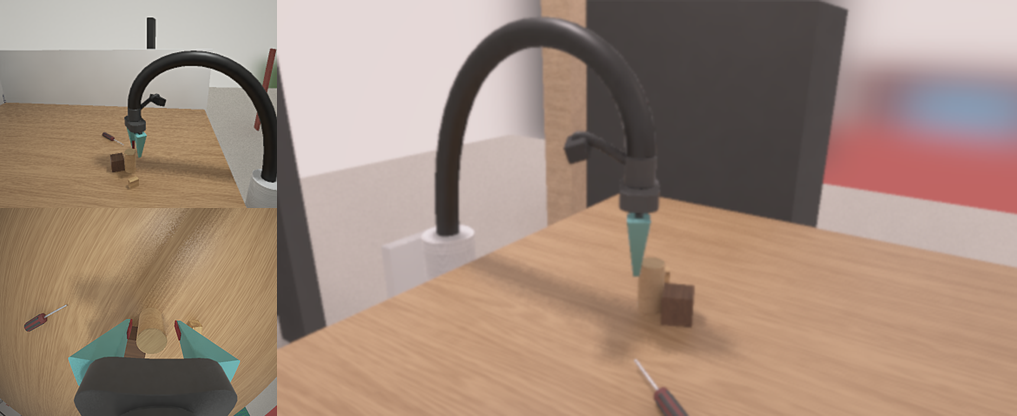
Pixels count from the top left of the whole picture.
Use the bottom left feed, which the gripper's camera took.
the cylinder at pixel (151, 332) z distance from camera ... 16.7 centimeters.
pixel (1, 294) z distance from camera ... 24.6 centimeters.
the block at pixel (196, 326) z distance from camera ... 21.4 centimeters.
the screwdriver at pixel (38, 320) z distance from camera ... 23.6 centimeters.
pixel (134, 278) z distance from camera ... 21.7 centimeters.
pixel (262, 266) z distance from camera ... 18.9 centimeters.
3D distance between the screwdriver at pixel (38, 320) and the block at pixel (196, 326) ... 28.0 centimeters.
measured depth of pixel (60, 237) ... 19.9 centimeters.
